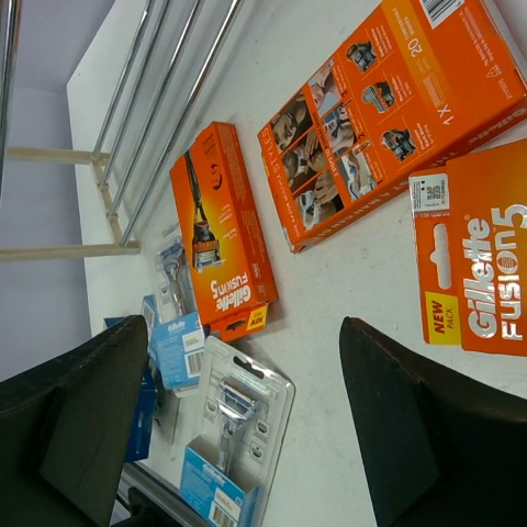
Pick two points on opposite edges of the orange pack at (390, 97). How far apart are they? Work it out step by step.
Physical span ≈ 17.5 cm
Opposite edges: (267, 171), (506, 28)
Span in pixels = √((506 − 267)² + (171 − 28)²) = 279 px
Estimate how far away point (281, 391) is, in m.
0.38
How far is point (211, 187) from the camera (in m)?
0.41
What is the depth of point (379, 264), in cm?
29.0
